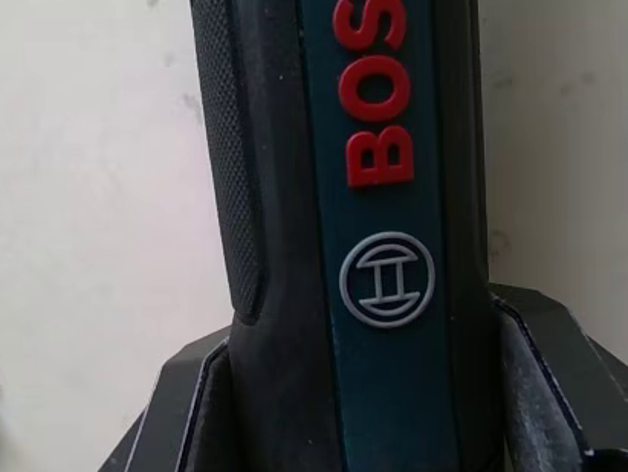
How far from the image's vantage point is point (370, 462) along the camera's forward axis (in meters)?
0.073

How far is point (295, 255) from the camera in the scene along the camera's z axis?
0.070 meters

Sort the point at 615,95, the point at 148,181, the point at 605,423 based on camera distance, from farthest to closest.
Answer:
the point at 148,181, the point at 615,95, the point at 605,423

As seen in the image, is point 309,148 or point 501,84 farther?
point 501,84

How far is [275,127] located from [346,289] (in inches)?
0.79

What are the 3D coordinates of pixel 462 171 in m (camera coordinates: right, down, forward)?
(0.017, -0.007, 0.071)

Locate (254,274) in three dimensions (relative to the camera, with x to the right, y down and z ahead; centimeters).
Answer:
(-0.7, 0.5, 7.3)

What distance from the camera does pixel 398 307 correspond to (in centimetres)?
7.0

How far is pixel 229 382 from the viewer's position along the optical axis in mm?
82

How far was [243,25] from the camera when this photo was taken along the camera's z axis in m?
0.068

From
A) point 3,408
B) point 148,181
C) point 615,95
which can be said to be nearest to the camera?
point 615,95

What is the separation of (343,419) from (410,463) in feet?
0.034

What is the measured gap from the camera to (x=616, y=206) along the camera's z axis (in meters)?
0.087

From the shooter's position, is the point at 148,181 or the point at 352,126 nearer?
the point at 352,126

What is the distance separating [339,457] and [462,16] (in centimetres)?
5.4

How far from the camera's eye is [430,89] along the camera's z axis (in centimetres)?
6.8

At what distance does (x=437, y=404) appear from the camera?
0.238 ft

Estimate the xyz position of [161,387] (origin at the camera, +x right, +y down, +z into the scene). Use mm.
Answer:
(-20, 20, 76)

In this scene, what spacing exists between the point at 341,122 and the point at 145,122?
2.72 inches

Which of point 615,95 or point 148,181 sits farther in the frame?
point 148,181

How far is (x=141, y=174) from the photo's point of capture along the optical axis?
0.416 ft
